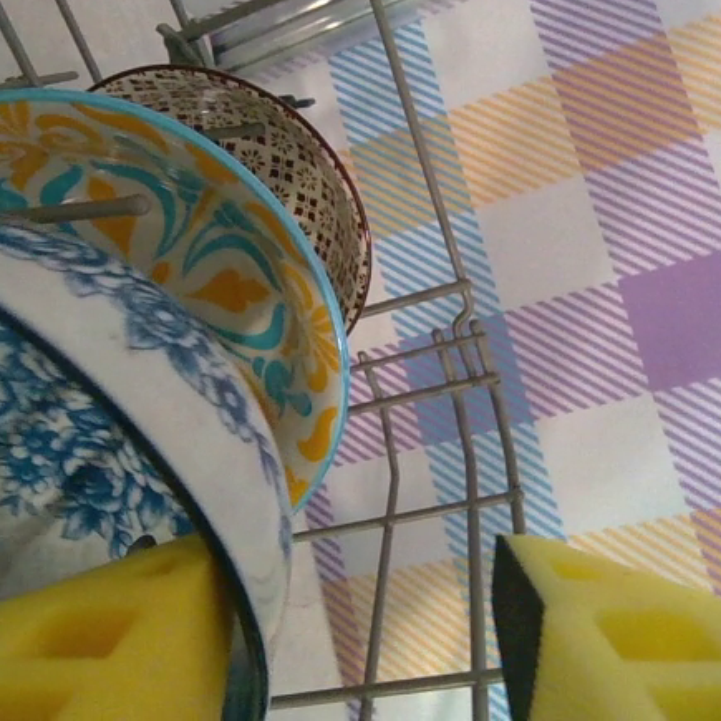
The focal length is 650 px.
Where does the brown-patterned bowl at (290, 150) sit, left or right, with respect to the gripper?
left
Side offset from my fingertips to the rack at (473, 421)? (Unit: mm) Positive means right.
88
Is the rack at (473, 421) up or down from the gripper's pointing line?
down
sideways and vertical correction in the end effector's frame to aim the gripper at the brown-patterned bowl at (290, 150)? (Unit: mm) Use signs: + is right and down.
[-23, -32]
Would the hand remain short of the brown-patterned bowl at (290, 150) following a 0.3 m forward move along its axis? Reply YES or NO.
NO
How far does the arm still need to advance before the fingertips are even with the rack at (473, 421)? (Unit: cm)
35.8
